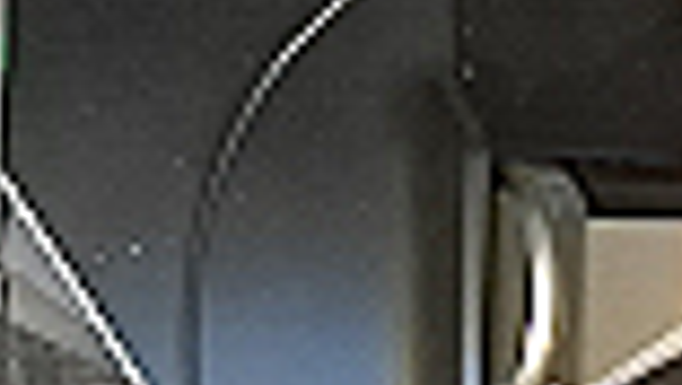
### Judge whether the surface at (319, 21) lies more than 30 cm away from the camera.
Yes

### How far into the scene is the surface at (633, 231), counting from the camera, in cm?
29.8

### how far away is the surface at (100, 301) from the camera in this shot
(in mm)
386

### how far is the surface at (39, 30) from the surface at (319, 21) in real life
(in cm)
13.7

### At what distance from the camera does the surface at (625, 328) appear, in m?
0.302

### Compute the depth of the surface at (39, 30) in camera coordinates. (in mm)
398

